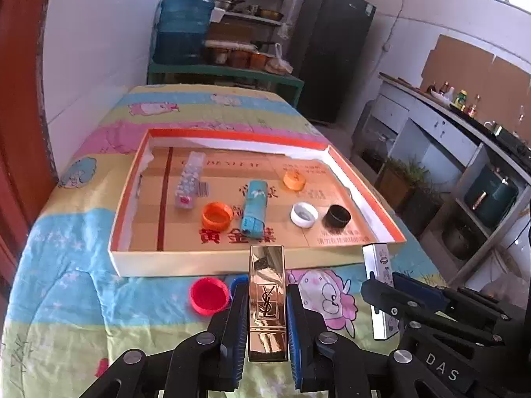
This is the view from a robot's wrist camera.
Judging sizes from this photo as if everything were the same distance away, would you overestimate or underestimate the size of the red cap at (209, 296) relative to the black cap at (337, 217)? overestimate
Looking from the camera, where would a wedge on the black cap at (337, 217) stop it from drifting sideways into the red cap at (209, 296), right or left? left
Would moving the red cap at (209, 296) a bit to the left, as the camera sees it, bring it sideways closer to the white cap at (304, 215)? no
With two side-by-side cameras at this spot, which would have the bigger pixel offset between views: the red cap at (209, 296) or the black cap at (337, 217)? the red cap
Of the two upright gridlines in a rule-of-thirds overlay, which one, left or right, is closer to the cardboard tray at (179, 263)? left
If you crop this photo from the bottom edge upward, is the blue tube at (254, 210) the last of the two to be cut away, compared with the red cap at (209, 296)? yes
